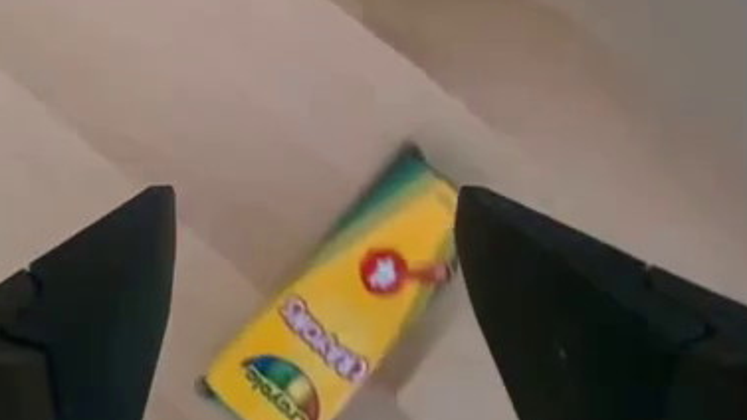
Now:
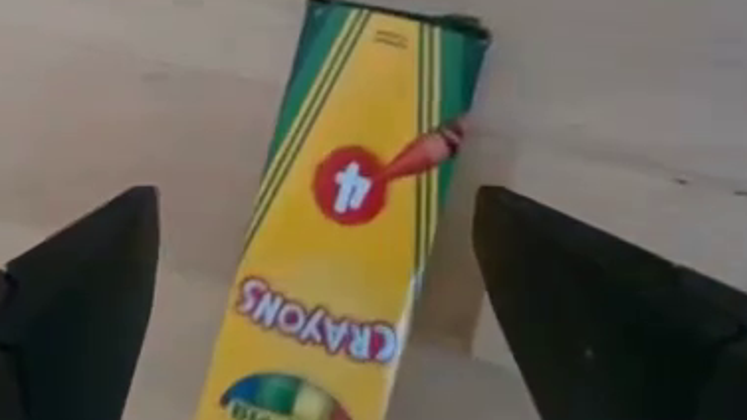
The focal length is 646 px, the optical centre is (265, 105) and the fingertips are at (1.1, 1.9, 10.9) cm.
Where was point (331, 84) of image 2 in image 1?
[400, 209]
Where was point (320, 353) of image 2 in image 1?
[319, 360]
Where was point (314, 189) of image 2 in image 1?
[361, 263]
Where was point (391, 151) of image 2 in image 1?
[414, 262]
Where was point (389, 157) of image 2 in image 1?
[412, 265]
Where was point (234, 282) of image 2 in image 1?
[283, 293]
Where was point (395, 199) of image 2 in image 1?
[405, 290]
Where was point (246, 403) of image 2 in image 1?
[258, 371]
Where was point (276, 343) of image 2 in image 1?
[295, 343]
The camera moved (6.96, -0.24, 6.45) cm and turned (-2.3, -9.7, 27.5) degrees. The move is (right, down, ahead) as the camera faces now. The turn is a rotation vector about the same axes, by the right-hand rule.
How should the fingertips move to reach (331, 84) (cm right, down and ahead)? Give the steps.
Match in image 1: (400, 209)
Lens distortion: small
Corrected for the turn = (400, 209) rotated by (2.3, 9.7, -27.5) degrees = (544, 84)
Shift in x = 544 - 331 = 213 px
Pixels from centre = 544 - 265 = 279 px
Depth = (focal length · move right - pixels from centre · move ahead) / shift = (646 · 6.96 - 279 · 6.45) / 213 = (4496.16 - 1799.55) / 213 = 2696.61 / 213 = 12.7 cm
Right of the camera = (x - centre x) · depth / focal length = (331 - 265) · 12.7 / 646 = 1.3 cm
Down from the camera = (y - centre y) · depth / focal length = (84 - 105) · 12.7 / 646 = -0.4 cm
Offset = (right, down, depth) - fingertips = (1.3, -0.4, 12.7) - (1.1, 1.9, 10.9) = (0.2, -2.3, 1.8) cm
Between the fingers? no
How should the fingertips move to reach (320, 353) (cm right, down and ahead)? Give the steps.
Match in image 1: (319, 360)
Lens distortion: small
Corrected for the turn = (319, 360) rotated by (2.3, 9.7, -27.5) degrees = (537, 261)
Shift in x = 537 - 320 = 217 px
Pixels from centre = 537 - 265 = 272 px
Depth = (focal length · move right - pixels from centre · move ahead) / shift = (646 · 6.96 - 272 · 6.45) / 217 = (4496.16 - 1754.4) / 217 = 2741.76 / 217 = 12.6 cm
Right of the camera = (x - centre x) · depth / focal length = (320 - 265) · 12.6 / 646 = 1.1 cm
Down from the camera = (y - centre y) · depth / focal length = (353 - 105) · 12.6 / 646 = 4.8 cm
Offset = (right, down, depth) - fingertips = (1.1, 4.8, 12.6) - (1.1, 1.9, 10.9) = (0.0, 2.9, 1.7) cm
Between the fingers? no
